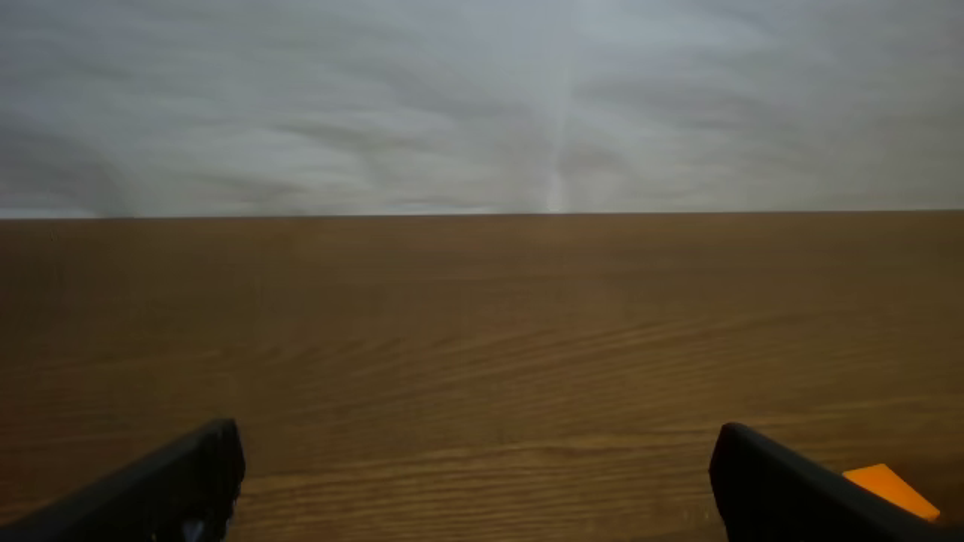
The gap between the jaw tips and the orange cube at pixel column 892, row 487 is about 14.0 inches.
